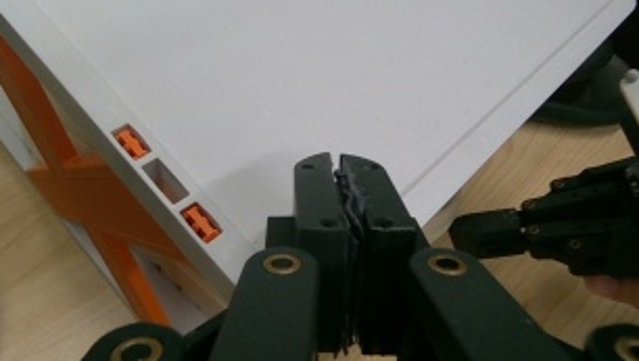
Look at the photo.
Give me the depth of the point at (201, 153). 11.4 centimeters
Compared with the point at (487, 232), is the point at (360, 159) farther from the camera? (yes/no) no
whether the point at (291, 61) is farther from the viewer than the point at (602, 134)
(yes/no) no
